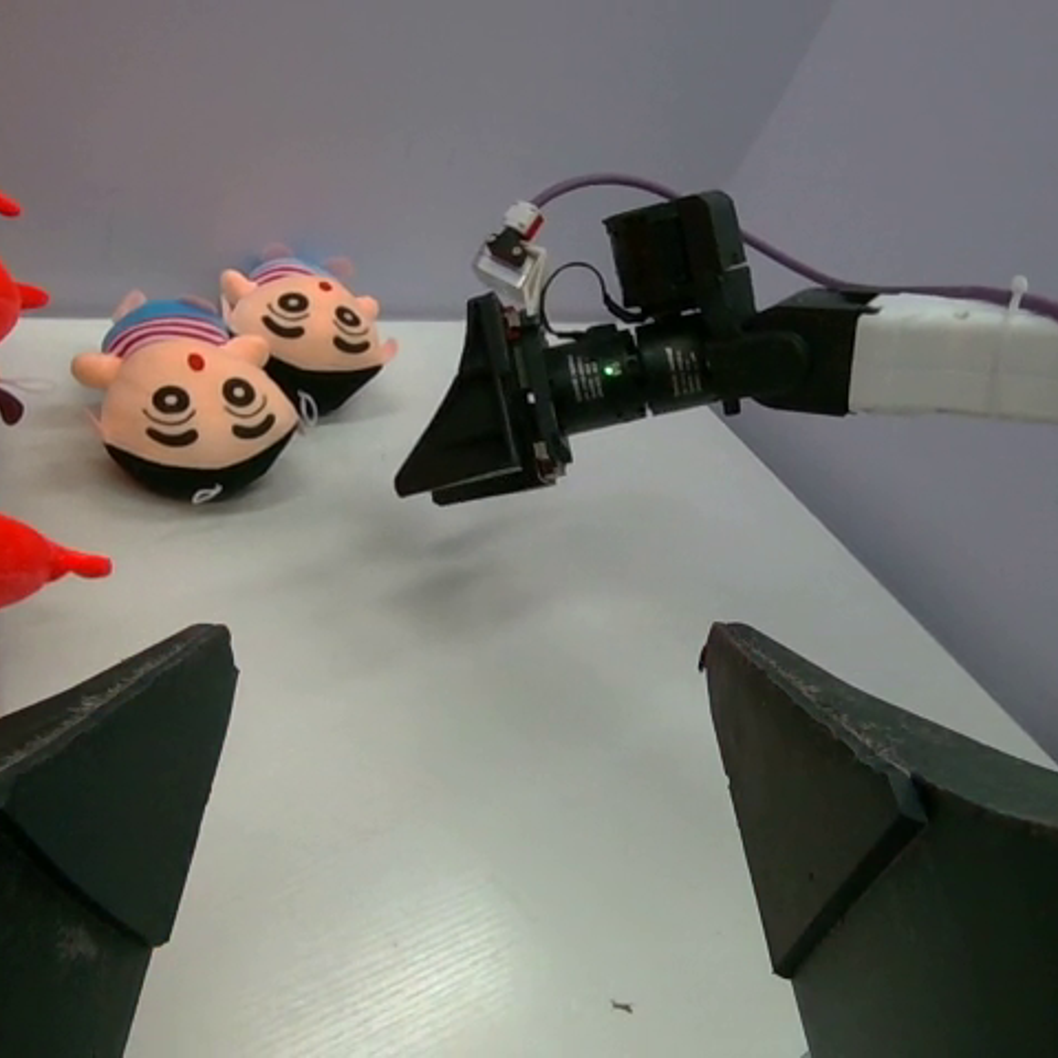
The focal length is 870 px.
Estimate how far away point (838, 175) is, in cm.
89.2
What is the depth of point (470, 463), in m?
0.504
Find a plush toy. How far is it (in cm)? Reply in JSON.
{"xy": [195, 419], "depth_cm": 55.0}
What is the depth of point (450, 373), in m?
0.844
